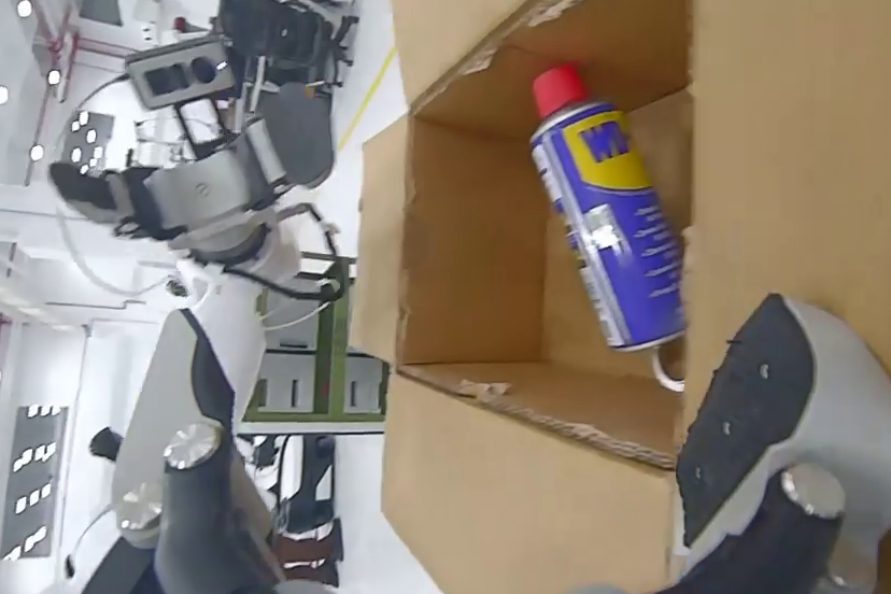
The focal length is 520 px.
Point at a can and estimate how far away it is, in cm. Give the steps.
Pixel: (610, 223)
Opposite edges: (552, 68), (664, 343)
Span in the image = √((664 − 552)² + (343 − 68)²) = 297 px
Physical span ≈ 19.6 cm
Distance from the camera = focal length × physical span ÷ span in the image = 520 × 19.6 ÷ 297 = 34.3 cm
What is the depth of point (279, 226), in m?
0.41
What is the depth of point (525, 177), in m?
0.51
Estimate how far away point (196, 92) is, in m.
0.35
